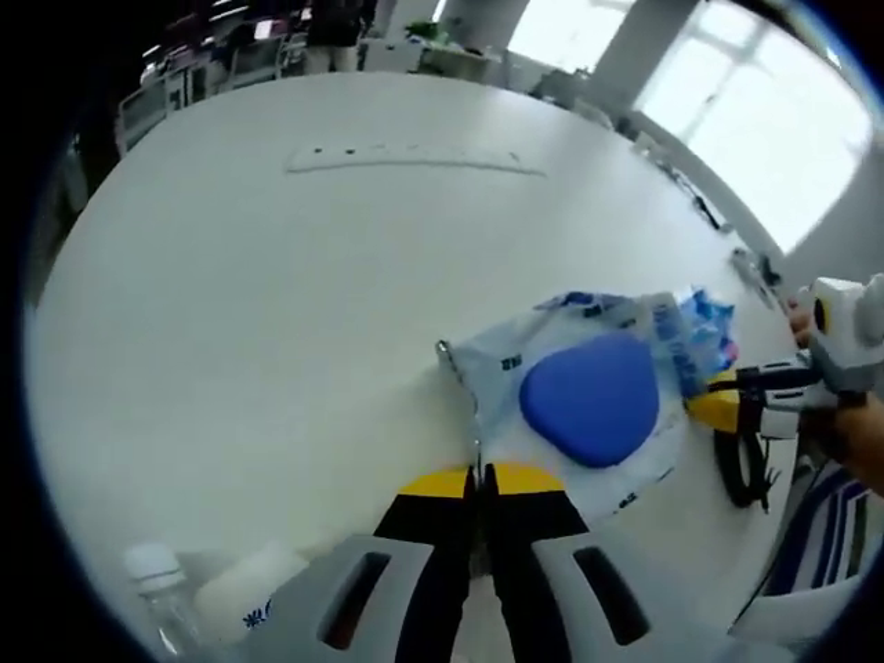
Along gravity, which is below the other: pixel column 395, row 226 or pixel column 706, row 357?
pixel column 395, row 226
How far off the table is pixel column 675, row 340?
0.8 in
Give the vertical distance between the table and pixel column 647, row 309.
0.6 in
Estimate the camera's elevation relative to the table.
5.2 in
